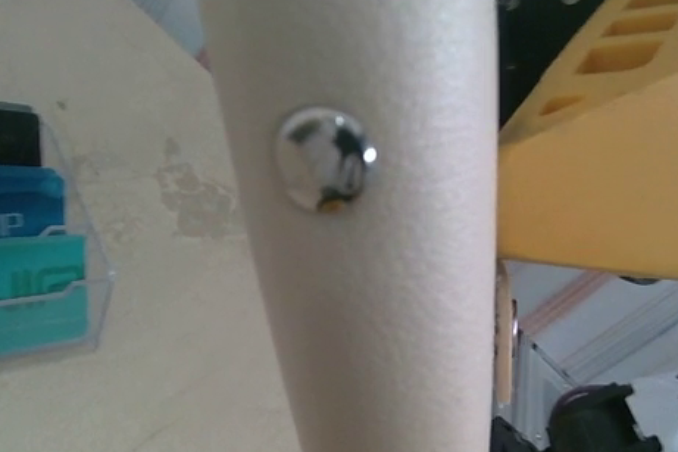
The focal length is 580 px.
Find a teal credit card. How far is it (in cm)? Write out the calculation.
Location: (15, 296)
Opposite edges: (9, 239), (15, 353)
Apparent size = √((15 − 9)² + (353 − 239)²) = 114 px
Physical size ≈ 5.8 cm
Depth = focal length × physical size / apparent size = 580 × 5.8 / 114 = 29.5 cm
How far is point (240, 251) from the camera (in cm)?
47.7
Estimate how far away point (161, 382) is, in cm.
35.1
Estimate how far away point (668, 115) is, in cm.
7.5
